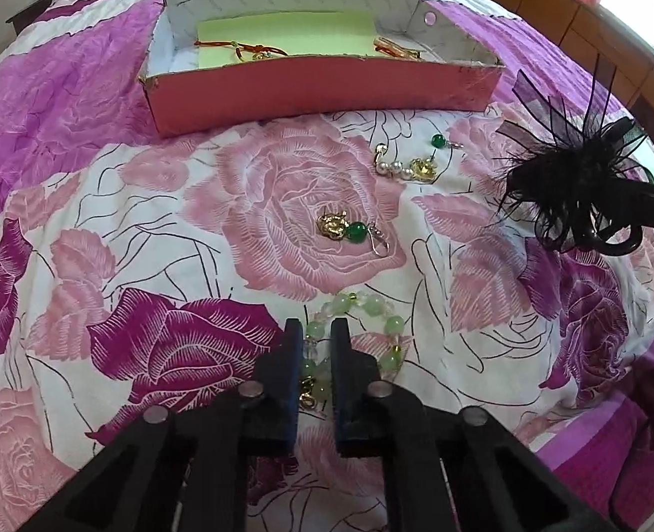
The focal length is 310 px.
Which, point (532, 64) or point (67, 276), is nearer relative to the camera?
point (67, 276)

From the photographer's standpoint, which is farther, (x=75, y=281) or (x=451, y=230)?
(x=451, y=230)

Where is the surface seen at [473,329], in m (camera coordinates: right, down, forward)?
(0.068, 0.030, 0.129)

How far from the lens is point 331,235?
0.148 meters

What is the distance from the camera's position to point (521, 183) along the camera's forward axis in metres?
0.109

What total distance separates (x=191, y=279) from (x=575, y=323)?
0.210 m

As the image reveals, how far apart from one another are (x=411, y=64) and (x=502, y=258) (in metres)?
0.130

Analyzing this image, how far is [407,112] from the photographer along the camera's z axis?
199mm

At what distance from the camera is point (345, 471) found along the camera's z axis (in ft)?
0.312

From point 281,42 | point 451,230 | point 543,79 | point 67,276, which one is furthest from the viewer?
point 543,79

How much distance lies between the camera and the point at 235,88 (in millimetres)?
148

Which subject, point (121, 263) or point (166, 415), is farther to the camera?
point (121, 263)

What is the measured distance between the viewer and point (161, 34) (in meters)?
0.169

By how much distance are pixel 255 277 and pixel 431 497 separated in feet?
0.350

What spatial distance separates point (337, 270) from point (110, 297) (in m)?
0.102

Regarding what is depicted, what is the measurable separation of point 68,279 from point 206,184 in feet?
0.281

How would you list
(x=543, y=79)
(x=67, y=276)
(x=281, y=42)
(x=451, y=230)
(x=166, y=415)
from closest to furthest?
(x=166, y=415)
(x=67, y=276)
(x=451, y=230)
(x=281, y=42)
(x=543, y=79)

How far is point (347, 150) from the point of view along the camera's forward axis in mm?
174

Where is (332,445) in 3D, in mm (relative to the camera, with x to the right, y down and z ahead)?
(2, 66, 99)

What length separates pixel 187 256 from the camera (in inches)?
4.95

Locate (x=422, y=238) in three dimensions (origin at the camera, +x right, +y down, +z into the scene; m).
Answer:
(0.048, -0.014, 0.151)

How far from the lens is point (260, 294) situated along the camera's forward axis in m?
0.126

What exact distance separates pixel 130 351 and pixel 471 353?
5.62 inches
